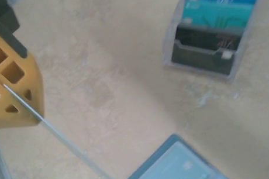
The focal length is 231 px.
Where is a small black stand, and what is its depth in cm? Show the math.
Position in the image: (214, 24)
Endpoints: (175, 8), (246, 28)
Size in the image = sqrt((246 - 175)**2 + (28 - 8)**2) = 74 px
True size ~ 10.1 cm
Depth = focal length * true size / size in the image = 231 * 10.1 / 74 = 31.5 cm
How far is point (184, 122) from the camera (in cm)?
31.8
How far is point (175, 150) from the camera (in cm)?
29.9
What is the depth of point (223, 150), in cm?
28.6
